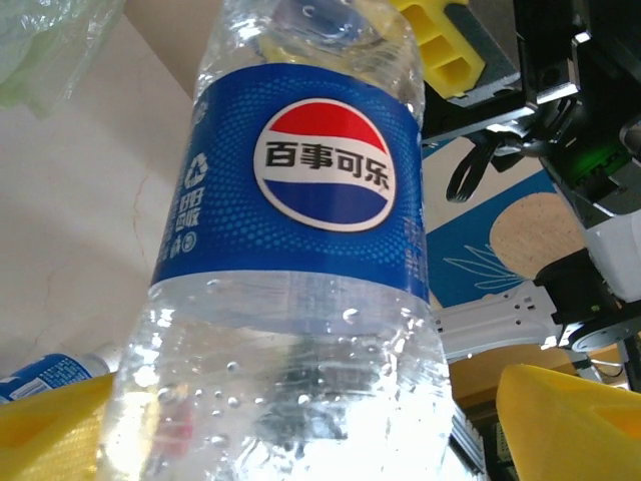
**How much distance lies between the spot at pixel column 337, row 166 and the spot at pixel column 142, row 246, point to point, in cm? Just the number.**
43.3

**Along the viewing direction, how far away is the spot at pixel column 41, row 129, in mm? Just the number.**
425

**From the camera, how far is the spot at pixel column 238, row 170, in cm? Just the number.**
7.8

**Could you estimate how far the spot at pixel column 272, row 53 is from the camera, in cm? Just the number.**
8.5

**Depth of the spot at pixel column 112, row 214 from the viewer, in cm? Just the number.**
44.3

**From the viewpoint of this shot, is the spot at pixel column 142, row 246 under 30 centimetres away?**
no

